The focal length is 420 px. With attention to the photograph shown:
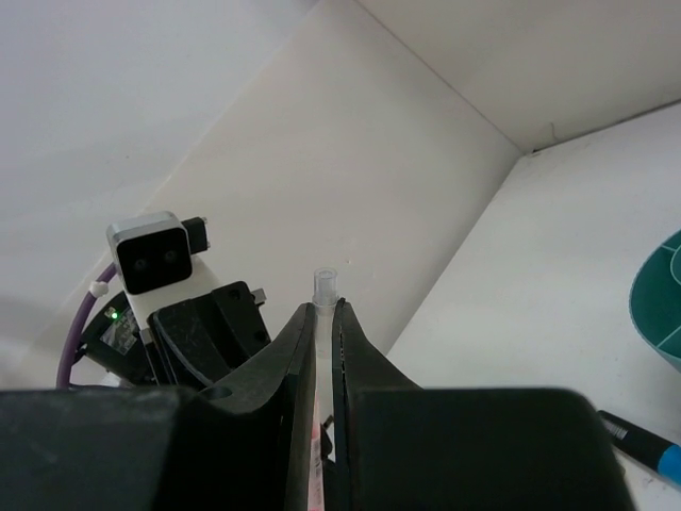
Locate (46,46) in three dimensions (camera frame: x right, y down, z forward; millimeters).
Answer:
(-534, -382, 749)

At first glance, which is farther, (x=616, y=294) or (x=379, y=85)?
(x=379, y=85)

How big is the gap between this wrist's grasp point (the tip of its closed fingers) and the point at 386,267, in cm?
74.4

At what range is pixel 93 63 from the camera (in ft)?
2.52

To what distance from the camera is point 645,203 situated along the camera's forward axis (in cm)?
53.4

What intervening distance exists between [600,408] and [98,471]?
48.3 cm

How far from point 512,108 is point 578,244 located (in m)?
0.41

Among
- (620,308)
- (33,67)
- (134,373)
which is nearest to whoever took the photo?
(134,373)

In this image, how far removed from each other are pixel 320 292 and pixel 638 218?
21.57 inches

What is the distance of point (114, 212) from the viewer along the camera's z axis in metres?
0.77

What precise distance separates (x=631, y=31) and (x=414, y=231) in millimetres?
484

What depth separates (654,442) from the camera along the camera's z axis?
13.21 inches

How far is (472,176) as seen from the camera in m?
0.94

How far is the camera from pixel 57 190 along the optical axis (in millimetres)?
748

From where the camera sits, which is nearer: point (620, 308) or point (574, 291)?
point (620, 308)

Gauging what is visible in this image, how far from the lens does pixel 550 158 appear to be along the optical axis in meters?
0.82

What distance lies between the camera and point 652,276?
1.141 feet

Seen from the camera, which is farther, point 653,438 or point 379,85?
point 379,85

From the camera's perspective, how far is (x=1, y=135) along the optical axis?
2.394 feet

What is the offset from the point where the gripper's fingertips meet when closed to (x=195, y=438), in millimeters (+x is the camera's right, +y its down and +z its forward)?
(-7, -5, -115)

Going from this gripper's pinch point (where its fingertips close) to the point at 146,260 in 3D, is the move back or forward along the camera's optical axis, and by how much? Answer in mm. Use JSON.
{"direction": "forward", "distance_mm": 98}

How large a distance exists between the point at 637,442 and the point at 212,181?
74.5 cm

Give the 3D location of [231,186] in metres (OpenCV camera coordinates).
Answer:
(-0.217, -0.140, 0.819)

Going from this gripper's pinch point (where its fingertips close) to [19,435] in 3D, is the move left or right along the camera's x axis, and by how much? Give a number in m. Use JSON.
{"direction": "left", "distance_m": 0.019}

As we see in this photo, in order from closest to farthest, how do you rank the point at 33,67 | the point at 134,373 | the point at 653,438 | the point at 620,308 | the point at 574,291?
1. the point at 134,373
2. the point at 653,438
3. the point at 620,308
4. the point at 574,291
5. the point at 33,67

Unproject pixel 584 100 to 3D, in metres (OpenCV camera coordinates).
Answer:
(0.432, -0.281, 0.742)

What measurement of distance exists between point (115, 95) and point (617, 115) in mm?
905
